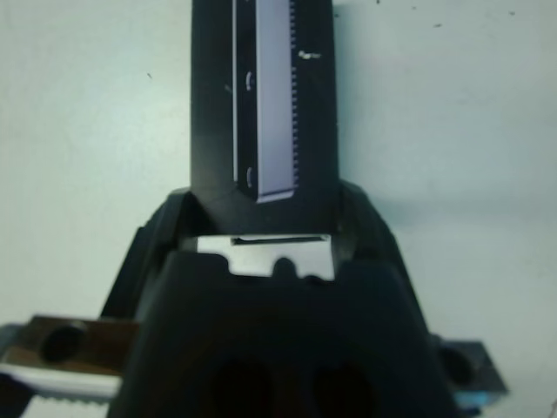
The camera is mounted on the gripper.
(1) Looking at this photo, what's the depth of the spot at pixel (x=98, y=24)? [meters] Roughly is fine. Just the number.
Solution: 0.15
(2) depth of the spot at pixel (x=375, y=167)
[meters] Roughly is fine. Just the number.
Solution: 0.14
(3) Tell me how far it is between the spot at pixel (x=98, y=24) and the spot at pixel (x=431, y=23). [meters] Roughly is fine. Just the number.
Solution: 0.18
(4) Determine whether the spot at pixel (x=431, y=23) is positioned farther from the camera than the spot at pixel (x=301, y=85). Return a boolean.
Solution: true
